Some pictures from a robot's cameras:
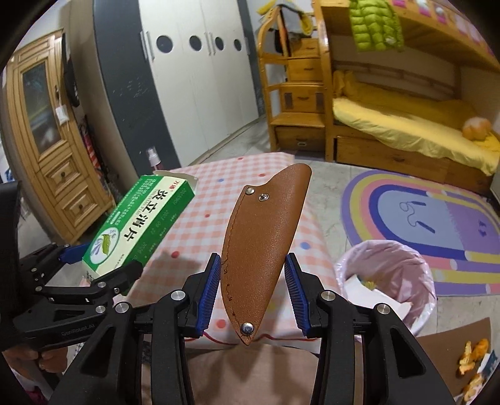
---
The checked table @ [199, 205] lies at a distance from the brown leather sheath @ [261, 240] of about 28.1 cm.
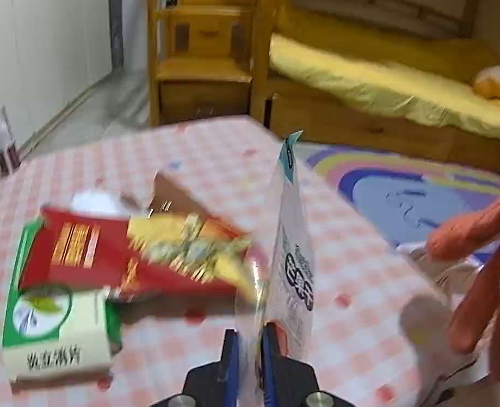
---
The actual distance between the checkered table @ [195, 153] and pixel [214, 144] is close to 3.8 cm.
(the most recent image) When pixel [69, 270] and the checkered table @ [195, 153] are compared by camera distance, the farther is the checkered table @ [195, 153].
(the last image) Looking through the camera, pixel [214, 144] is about 45.9 cm away.
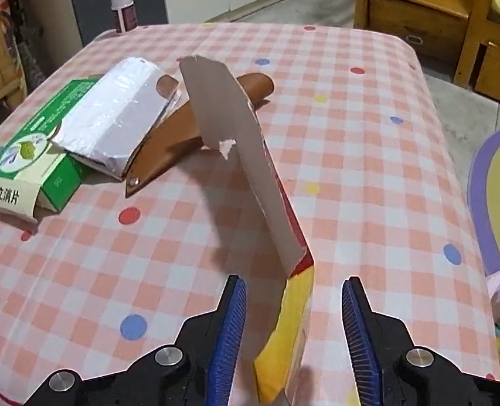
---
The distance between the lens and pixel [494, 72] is 98.5 cm.
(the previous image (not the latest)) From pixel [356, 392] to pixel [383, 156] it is 142.0 cm.
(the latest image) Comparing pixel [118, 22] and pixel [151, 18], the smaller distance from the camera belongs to pixel [118, 22].
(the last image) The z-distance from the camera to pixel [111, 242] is 21.0 cm.
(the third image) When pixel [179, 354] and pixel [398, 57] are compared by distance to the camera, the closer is pixel [179, 354].
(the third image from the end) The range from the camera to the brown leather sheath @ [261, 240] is 13.0 cm.
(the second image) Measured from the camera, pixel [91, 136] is 147.1 cm away.
